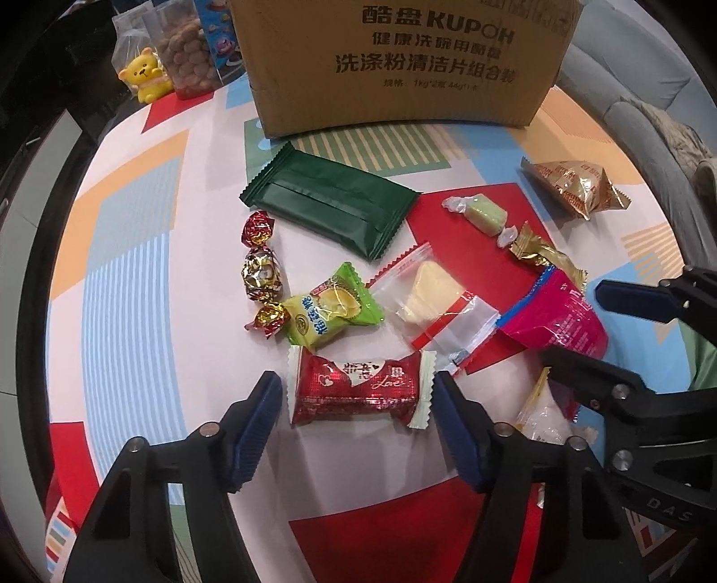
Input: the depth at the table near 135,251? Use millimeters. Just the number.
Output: 146
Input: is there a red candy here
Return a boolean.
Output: true
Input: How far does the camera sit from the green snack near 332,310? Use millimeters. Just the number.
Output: 117
